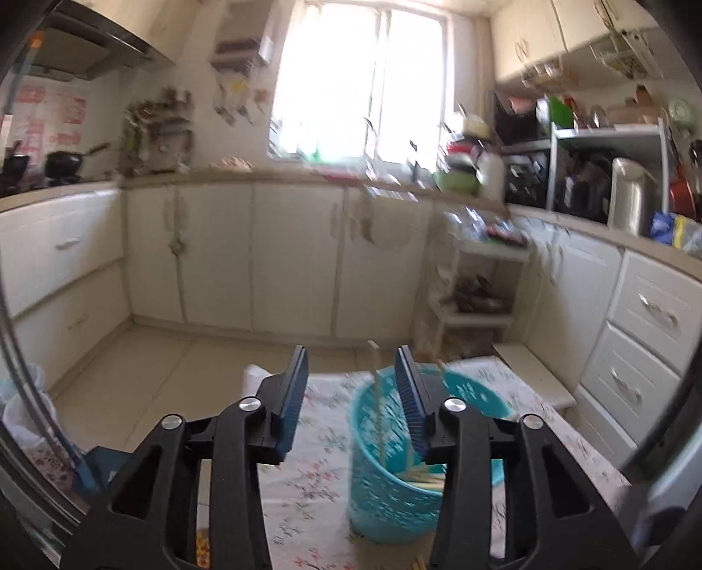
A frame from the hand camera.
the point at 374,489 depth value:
14.0 centimeters.
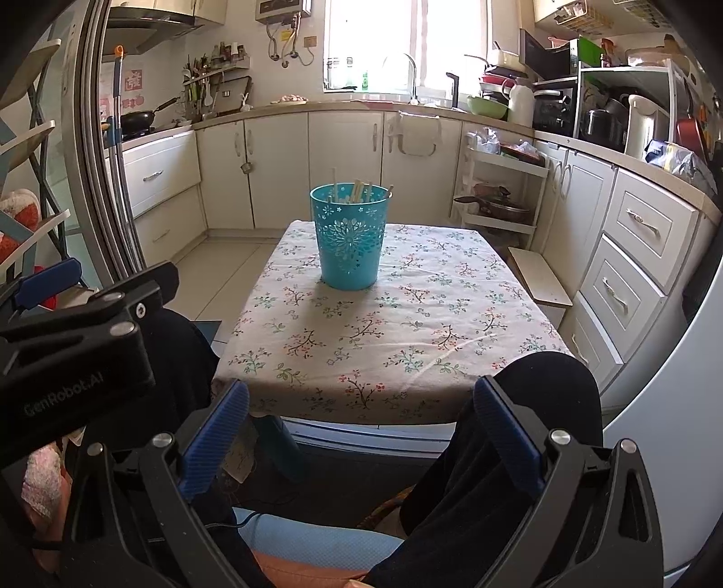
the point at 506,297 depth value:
46.3 centimeters.
